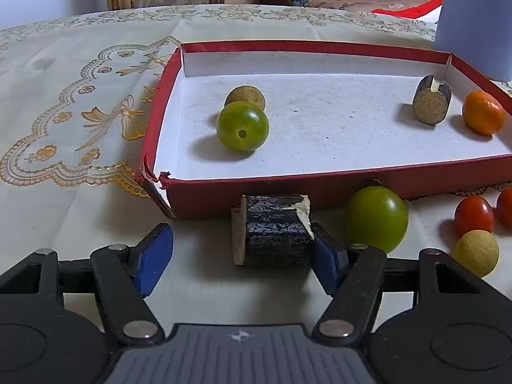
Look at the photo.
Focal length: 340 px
- Spin the picture half a turn in its own plane. Which side of the dull yellow-green ball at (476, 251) is the smooth green round fruit at (243, 125) on then, left or right?
= right
- Would pushing the dull yellow-green ball to the right, as seen from the camera, move it toward the smooth green round fruit at (243, 125)?
= no
- Which of the smooth green round fruit at (243, 125) or the dull yellow-green ball would a ball rolled straight from the camera at constant speed hit first, if aimed at each in turn?
= the dull yellow-green ball
